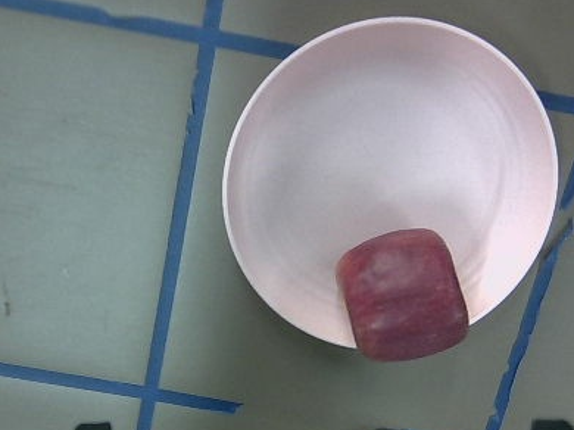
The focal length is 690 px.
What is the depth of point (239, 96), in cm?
41.4
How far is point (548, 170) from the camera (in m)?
0.402
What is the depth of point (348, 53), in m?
0.391
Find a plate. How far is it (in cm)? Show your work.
Location: (393, 124)
Edge pixels: (224, 210), (553, 145)
Size in the image = √((553 - 224)² + (210 - 145)²) = 335 px
Real size ≈ 19.4 cm
Depth = focal length · real size / size in the image = 690 · 19.4 / 335 = 40.0 cm
